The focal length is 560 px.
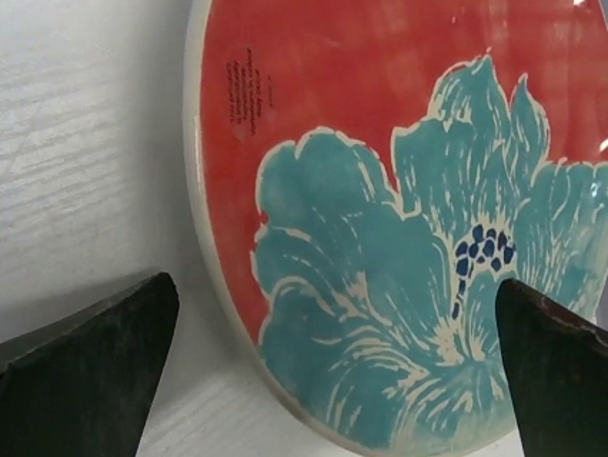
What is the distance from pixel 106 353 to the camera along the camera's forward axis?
113mm

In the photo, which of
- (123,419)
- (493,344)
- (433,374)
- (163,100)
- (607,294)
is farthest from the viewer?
(607,294)

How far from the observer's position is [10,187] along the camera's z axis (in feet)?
0.436

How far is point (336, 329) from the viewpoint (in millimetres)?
169

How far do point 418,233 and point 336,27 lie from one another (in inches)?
2.99

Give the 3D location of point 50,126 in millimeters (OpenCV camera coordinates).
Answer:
(-59, -24, 137)

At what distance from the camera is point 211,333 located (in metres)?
0.164

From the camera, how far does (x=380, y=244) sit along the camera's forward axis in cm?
18.6

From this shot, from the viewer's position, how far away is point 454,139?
206 mm

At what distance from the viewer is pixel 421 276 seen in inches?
7.82

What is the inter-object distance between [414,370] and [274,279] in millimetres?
70

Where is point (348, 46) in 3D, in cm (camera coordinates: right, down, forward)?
(1.4, -5.6, 17.2)

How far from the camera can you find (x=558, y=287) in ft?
0.782

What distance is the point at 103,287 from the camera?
0.479 ft

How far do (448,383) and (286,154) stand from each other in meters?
0.104

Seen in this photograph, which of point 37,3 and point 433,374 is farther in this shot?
point 433,374

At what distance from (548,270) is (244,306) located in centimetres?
15.8

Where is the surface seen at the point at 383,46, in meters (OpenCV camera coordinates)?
(0.026, -0.060, 0.182)

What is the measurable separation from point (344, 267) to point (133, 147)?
71mm

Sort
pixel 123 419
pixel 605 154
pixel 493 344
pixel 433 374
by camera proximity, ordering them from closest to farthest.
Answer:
pixel 123 419 → pixel 433 374 → pixel 493 344 → pixel 605 154

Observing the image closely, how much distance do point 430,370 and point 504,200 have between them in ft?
0.261

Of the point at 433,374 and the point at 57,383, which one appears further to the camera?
the point at 433,374
